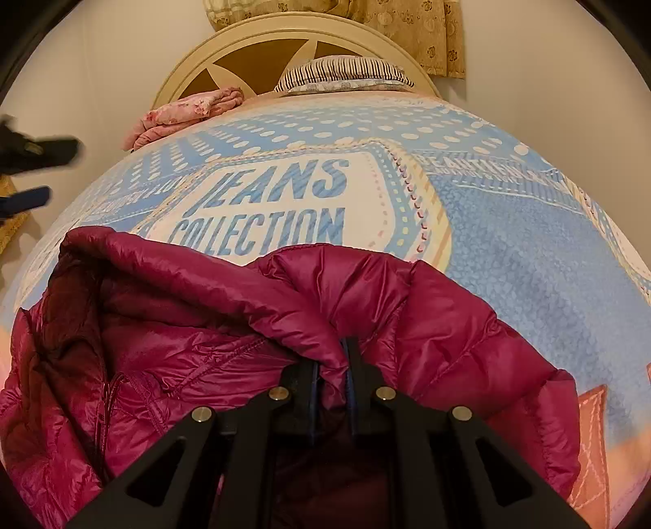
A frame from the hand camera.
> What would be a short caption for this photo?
Gripper holding a jacket over a bed
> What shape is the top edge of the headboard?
A rounded arch
> Please determine how far apart the bedspread at column 529, row 260 and point column 199, row 356 are. [inches]
around 9.0 in
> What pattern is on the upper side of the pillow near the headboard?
Dark and light stripes
> What's the camera depth reading for the puffy magenta quilted jacket at column 204, row 325? [inches]
around 4.8 in
> In this picture, how far from the camera is the bedspread at column 529, row 260? [inches]
around 5.7 in
> Guess how far point column 199, row 356 is from the lens. [inches]
around 4.4 in
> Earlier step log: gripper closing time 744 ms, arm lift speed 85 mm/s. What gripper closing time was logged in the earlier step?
The logged gripper closing time was 744 ms.
